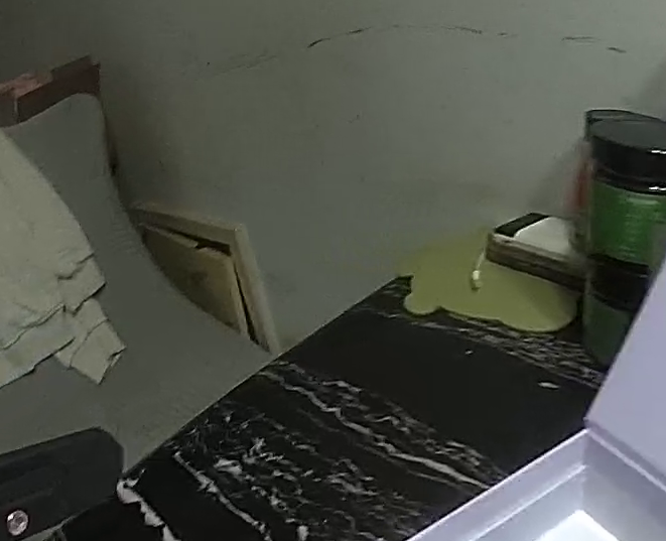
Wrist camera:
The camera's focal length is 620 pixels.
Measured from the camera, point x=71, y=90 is 43 inches away.
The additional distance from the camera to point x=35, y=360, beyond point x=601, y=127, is 21 inches.
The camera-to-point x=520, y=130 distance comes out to 21 inches.
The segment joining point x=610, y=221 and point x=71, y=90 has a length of 41 inches.
